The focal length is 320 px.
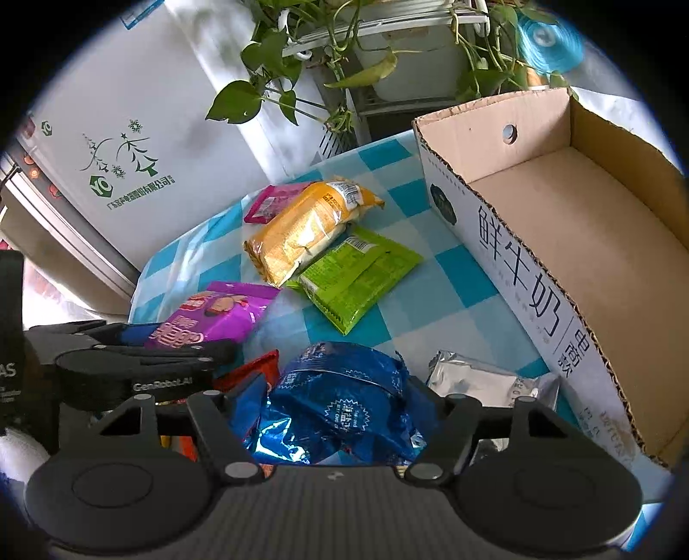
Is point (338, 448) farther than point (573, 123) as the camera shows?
No

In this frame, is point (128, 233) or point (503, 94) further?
point (128, 233)

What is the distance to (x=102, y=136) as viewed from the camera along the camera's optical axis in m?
0.35

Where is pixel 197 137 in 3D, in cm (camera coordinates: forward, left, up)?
(34.7, 17.6, 20.2)

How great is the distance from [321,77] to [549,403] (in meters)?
0.59

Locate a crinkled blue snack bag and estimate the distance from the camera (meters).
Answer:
(340,401), 0.122 meters

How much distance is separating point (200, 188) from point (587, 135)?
19.64 inches

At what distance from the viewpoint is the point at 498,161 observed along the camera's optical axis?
0.25 metres

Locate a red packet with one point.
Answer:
(250, 375)

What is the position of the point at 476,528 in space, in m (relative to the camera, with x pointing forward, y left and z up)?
(0.038, -0.022, -0.037)

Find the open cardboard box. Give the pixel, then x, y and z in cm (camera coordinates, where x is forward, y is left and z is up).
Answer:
(573,241), at (19.6, -18.3, 4.1)

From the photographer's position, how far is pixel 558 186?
22.7 centimetres

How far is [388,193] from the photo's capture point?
0.32m

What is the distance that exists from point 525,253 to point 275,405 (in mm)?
140

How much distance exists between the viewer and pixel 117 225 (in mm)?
552

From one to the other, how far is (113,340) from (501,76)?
0.44 metres

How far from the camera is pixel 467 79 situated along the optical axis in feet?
0.89

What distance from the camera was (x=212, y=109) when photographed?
0.885 ft

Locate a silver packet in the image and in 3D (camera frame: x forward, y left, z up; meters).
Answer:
[478, 379], at (0.156, -0.076, -0.045)

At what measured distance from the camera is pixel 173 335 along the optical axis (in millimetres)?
210

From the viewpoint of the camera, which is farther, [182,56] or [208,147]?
[208,147]
